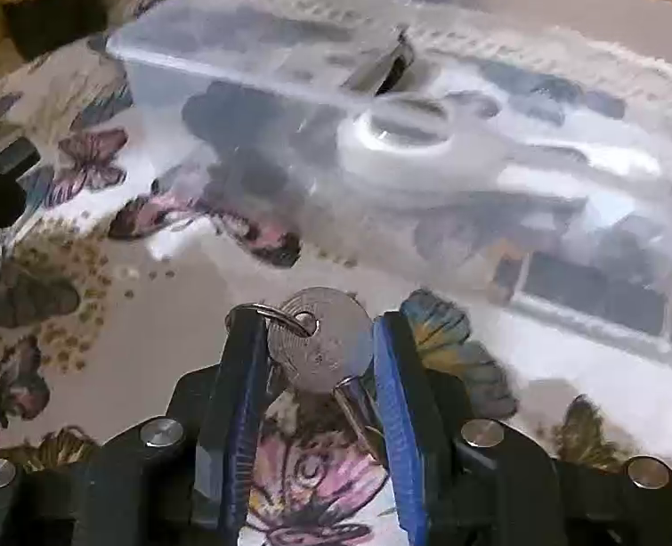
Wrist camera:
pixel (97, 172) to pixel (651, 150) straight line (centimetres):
28
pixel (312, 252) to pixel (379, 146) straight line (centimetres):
6
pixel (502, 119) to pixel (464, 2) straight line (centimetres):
8
